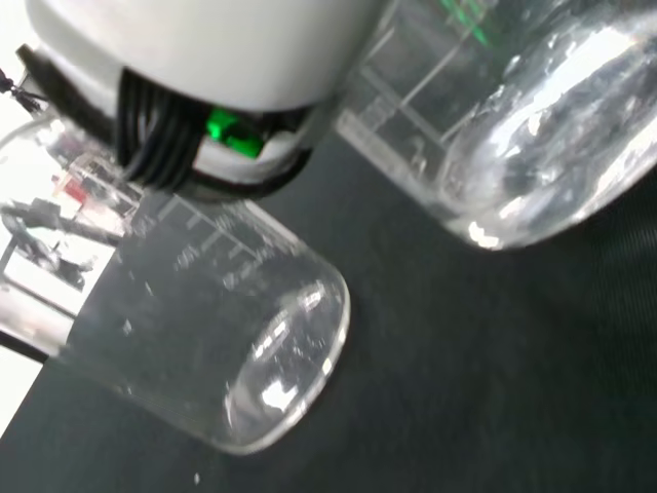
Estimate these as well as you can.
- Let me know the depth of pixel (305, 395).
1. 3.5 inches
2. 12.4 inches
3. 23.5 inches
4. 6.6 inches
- 4.
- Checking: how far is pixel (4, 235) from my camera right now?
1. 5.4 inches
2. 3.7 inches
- 1.
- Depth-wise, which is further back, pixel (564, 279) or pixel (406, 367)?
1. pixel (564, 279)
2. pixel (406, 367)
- 2.
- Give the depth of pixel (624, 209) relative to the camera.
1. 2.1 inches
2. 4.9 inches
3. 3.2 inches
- 2.
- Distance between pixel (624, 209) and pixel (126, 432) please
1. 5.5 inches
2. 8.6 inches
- 2.
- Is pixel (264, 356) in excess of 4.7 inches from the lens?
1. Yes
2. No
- 1.
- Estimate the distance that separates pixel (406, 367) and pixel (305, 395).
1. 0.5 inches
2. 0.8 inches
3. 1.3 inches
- 3.
